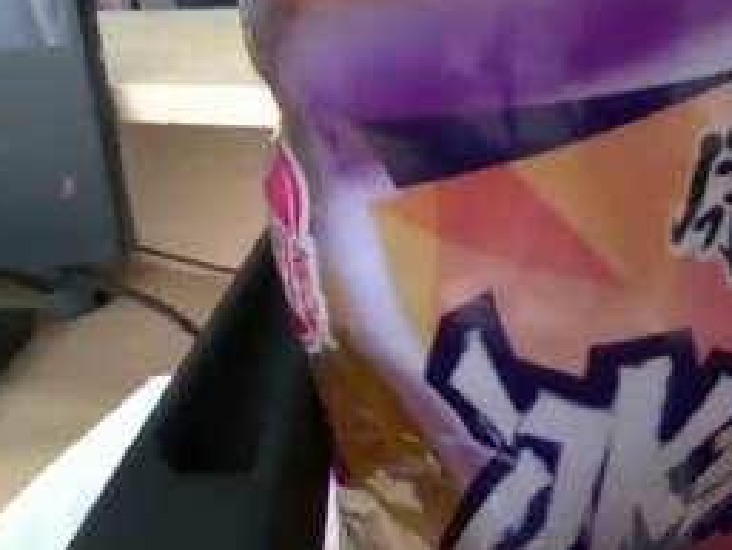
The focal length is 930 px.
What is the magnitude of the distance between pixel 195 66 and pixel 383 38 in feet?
1.319

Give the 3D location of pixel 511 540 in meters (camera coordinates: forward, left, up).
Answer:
(0.082, -0.013, -0.023)

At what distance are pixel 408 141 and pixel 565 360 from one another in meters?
0.021

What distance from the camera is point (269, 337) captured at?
10.0 cm

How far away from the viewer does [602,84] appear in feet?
0.196

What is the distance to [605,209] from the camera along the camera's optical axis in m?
0.064

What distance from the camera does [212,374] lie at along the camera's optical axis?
0.095 m

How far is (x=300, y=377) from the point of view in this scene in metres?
0.094

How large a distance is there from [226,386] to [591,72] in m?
0.052

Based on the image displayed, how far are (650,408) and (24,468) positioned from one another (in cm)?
48.9

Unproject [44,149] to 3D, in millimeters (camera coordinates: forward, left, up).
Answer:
(457, 149, 60)

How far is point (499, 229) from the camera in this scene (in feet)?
0.218

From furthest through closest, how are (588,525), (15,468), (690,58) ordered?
(15,468), (588,525), (690,58)

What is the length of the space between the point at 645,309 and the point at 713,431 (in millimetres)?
14

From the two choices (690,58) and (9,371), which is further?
(9,371)

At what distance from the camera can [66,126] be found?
0.452 metres

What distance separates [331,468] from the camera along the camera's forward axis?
100 millimetres

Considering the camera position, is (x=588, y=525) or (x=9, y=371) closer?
(x=588, y=525)

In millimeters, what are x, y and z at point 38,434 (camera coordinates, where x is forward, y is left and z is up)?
(534, 174, -85)

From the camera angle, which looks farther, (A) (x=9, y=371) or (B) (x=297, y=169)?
(A) (x=9, y=371)

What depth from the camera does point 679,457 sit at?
7.5 cm

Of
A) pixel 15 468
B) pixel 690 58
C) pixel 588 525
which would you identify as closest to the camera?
pixel 690 58
